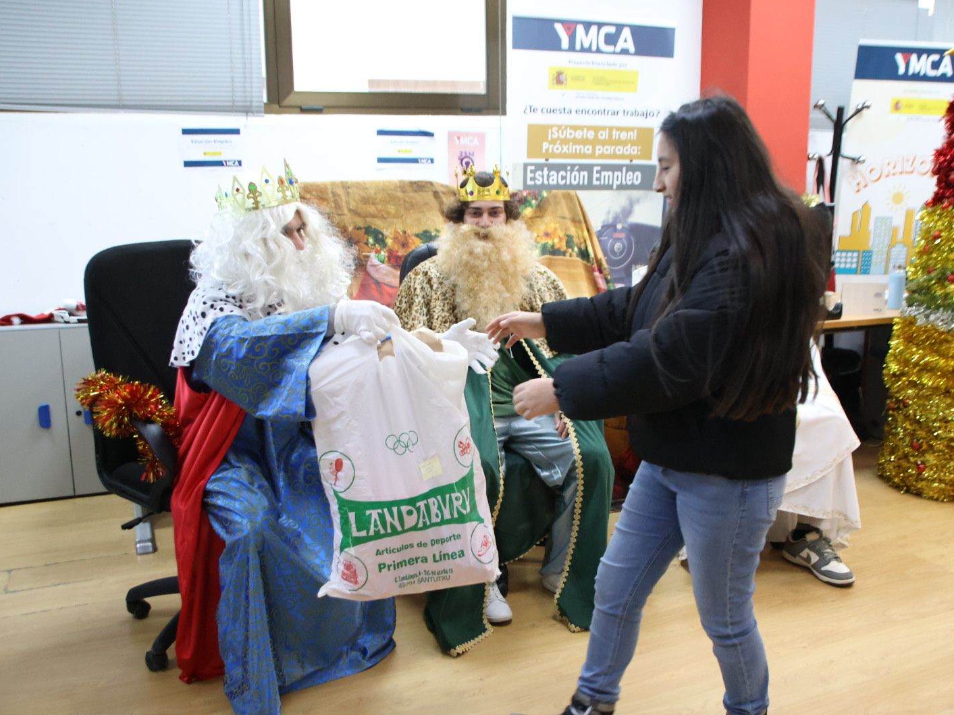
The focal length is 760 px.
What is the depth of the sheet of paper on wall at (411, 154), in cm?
381.2
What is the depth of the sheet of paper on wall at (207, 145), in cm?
353.9
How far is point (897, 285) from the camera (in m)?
3.97
